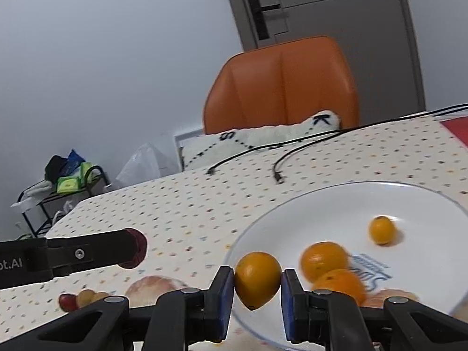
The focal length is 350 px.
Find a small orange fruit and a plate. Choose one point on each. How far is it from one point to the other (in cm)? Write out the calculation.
Small orange fruit: at (342, 280), depth ≈ 22.6 cm
Plate: at (433, 259), depth ≈ 25.1 cm
Gap in the image plane ≈ 8.2 cm
Depth gap = 25.1 − 22.6 = 2.5 cm
Distance = √(gap in the image plane² + depth gap²) = √(8.2² + 2.5²) = 8.6 cm
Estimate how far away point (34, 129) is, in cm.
183.6
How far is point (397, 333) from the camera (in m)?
0.077
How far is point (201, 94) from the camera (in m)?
1.739
